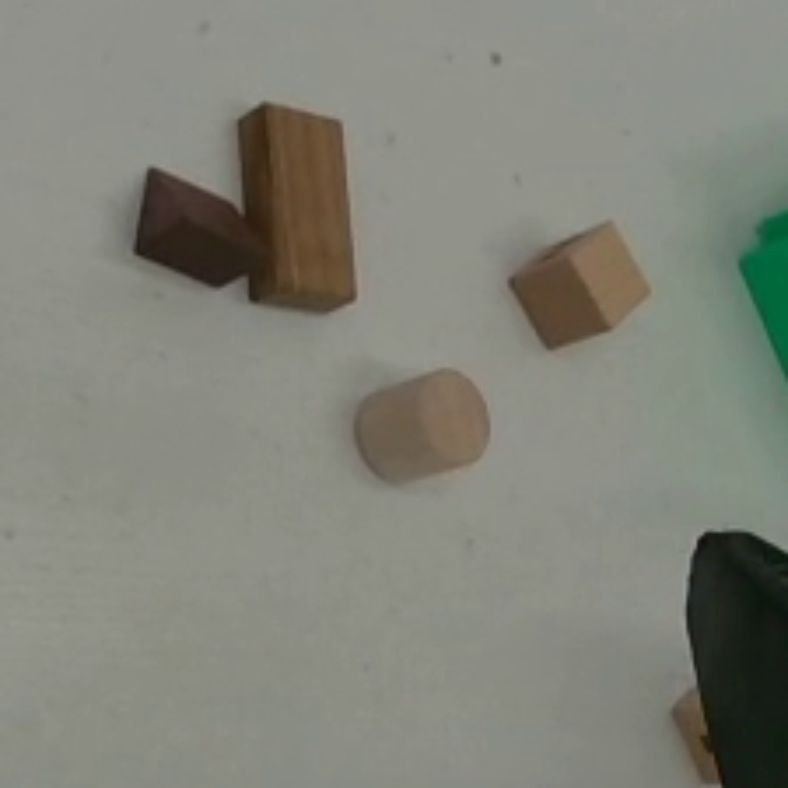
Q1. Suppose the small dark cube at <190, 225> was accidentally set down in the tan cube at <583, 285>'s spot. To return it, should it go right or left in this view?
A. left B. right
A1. A

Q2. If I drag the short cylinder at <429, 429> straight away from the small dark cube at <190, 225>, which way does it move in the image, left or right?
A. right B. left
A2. A

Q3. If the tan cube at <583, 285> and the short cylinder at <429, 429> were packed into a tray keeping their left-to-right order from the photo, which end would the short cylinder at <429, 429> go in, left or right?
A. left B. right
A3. A

